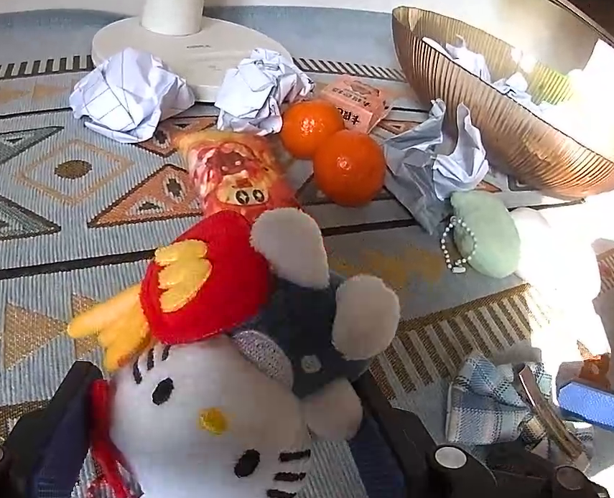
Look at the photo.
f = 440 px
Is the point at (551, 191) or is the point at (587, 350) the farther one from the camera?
the point at (551, 191)
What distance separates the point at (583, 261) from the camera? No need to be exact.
291mm
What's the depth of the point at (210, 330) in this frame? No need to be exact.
94mm
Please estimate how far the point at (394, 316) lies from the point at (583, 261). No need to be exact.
277mm
